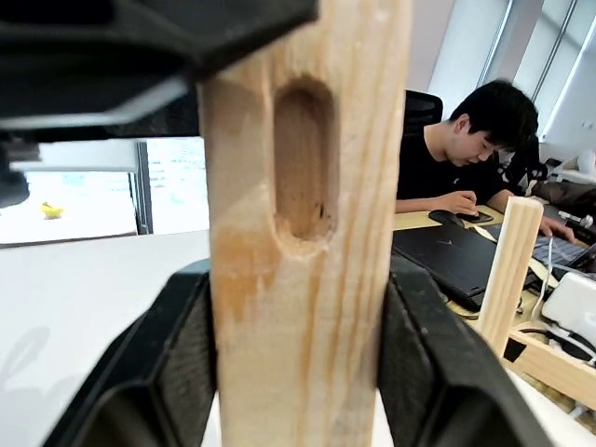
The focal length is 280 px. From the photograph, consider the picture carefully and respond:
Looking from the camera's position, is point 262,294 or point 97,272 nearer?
point 262,294

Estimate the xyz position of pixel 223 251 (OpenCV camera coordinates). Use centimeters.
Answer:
(-1.8, 0.3, 6.7)

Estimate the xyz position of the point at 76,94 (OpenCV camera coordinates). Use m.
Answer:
(-0.036, -0.024, 0.046)

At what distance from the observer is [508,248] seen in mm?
206

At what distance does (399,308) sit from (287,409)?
43mm

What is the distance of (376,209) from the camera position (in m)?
0.07

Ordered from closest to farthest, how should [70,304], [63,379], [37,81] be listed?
[37,81], [63,379], [70,304]

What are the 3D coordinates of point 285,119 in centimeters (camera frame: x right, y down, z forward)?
(-0.3, -2.8, 6.6)

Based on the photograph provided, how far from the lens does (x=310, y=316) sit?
0.235ft

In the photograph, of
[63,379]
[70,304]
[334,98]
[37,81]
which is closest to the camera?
[37,81]

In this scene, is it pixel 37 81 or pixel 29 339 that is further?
pixel 29 339

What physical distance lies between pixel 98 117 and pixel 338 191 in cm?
4.9

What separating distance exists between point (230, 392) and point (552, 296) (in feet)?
1.96

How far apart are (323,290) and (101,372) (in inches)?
1.90

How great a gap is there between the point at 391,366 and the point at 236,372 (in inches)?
1.56

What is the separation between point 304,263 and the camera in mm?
68

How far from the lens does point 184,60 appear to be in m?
0.05

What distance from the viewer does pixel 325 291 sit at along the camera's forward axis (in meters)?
0.07

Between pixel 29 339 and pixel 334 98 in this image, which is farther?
pixel 29 339

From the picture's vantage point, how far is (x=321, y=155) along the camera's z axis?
0.07m

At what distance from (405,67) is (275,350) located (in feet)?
0.24

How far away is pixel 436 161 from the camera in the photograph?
102.0 centimetres

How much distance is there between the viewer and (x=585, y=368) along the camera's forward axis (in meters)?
0.20
